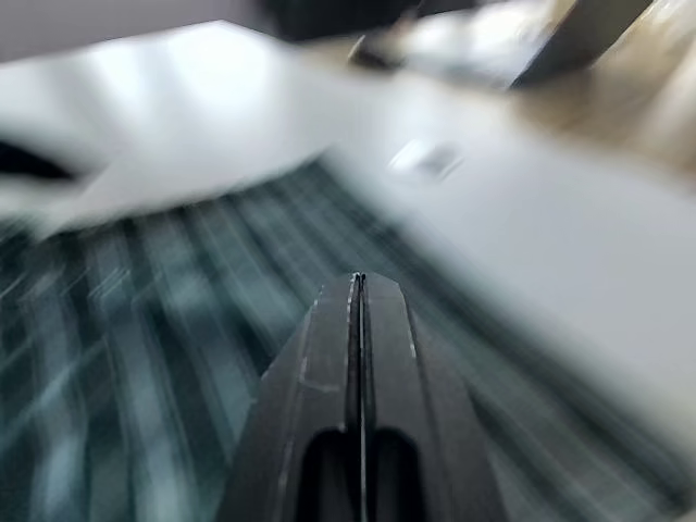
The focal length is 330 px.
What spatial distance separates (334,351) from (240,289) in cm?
15.2

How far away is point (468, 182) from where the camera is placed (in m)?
0.280

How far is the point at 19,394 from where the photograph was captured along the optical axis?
0.163 meters

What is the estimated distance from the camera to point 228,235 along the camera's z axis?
0.789 ft

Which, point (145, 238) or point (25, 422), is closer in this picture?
point (25, 422)

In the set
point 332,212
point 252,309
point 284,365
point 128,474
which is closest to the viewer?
point 284,365

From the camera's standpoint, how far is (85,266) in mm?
221

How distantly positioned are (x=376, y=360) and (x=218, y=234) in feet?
0.699

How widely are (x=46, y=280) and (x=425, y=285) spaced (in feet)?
0.803

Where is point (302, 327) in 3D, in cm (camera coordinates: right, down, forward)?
(-1.0, 1.1, 7.1)

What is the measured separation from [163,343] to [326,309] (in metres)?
0.142

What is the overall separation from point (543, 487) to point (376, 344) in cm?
11.9

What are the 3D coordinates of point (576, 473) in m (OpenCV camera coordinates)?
(0.091, 0.078, 0.132)

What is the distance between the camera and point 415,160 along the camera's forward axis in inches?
12.09

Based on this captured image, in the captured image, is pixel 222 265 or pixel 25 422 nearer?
pixel 25 422

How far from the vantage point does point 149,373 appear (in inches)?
6.53

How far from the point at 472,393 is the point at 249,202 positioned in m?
0.215

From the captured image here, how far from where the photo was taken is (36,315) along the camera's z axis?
0.194 meters

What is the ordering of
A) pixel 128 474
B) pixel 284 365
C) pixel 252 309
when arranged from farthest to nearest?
pixel 252 309 > pixel 128 474 > pixel 284 365

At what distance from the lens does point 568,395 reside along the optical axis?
15.4 cm

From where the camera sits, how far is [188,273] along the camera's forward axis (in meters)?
0.213

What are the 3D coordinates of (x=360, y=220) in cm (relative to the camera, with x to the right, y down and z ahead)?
(0.8, -4.4, 24.9)

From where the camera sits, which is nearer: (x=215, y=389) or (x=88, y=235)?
(x=215, y=389)
